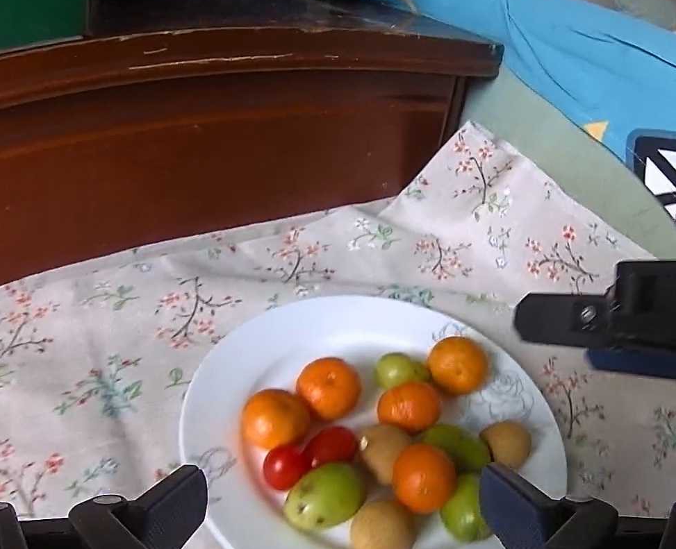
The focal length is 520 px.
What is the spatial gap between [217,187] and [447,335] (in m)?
0.188

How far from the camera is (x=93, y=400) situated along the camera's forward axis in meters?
0.257

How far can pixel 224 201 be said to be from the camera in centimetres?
36.8

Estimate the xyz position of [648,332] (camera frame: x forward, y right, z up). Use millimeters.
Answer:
(117, 81, -13)

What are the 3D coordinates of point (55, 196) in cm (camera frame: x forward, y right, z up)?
(29.6, -17.9, 5.5)

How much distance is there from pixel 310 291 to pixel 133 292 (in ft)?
0.385

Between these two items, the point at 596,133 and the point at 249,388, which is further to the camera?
the point at 596,133

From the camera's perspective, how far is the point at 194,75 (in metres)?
0.285

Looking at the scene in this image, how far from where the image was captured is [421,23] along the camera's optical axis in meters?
0.406

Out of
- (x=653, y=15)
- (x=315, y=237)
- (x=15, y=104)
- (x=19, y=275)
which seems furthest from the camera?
(x=653, y=15)

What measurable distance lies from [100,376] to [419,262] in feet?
0.813

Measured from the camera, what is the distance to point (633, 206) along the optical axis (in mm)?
311

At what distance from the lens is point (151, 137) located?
12.15 inches

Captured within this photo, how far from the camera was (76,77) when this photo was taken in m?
0.247

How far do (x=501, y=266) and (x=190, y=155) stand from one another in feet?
0.823

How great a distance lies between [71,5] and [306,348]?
0.794 ft

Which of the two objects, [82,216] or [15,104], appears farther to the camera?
[82,216]

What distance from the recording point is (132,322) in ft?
1.005

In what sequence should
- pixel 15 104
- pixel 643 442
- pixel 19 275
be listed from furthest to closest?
pixel 19 275 > pixel 643 442 > pixel 15 104

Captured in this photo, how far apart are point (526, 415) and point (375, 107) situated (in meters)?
0.246

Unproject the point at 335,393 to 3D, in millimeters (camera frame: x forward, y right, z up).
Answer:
(254, -1, -59)

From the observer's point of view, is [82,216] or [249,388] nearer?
[249,388]

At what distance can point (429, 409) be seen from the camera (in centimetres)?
25.1
